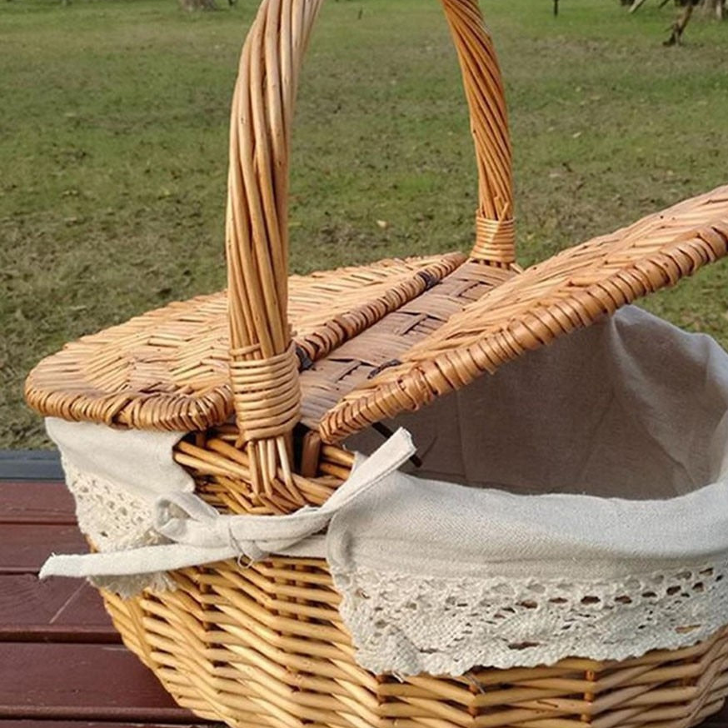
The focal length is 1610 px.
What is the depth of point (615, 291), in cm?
67.8
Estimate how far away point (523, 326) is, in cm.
69.1
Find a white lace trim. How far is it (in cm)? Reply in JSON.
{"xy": [493, 600], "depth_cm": 71.3}
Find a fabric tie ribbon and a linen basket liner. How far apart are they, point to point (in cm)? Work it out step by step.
Fabric tie ribbon: at (231, 531), depth ≈ 72.9 cm
Linen basket liner: at (512, 544), depth ≈ 69.8 cm
Gap across the image ≈ 12.6 cm
Depth gap = 72.9 - 69.8 = 3.1 cm
Distance = sqrt(gap across the image^2 + depth gap^2) = sqrt(12.6^2 + 3.1^2) = 13.0 cm
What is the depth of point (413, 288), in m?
0.959
